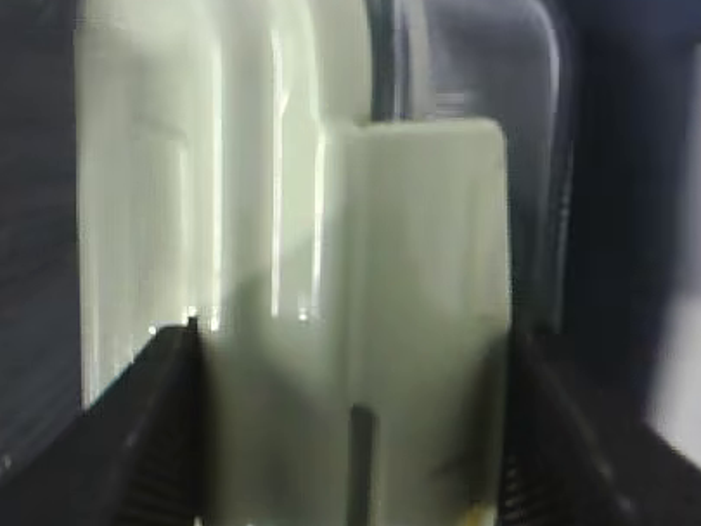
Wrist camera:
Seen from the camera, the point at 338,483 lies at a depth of 96 millimeters.
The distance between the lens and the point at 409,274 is 93 millimeters.
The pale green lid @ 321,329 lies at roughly 93 millimeters from the camera.
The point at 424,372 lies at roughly 97 millimeters from the camera.
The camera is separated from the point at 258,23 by 92 millimeters.
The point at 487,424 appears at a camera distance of 105 millimeters.
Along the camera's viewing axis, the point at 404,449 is 98 millimeters out.
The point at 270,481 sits 102 millimeters from the camera.
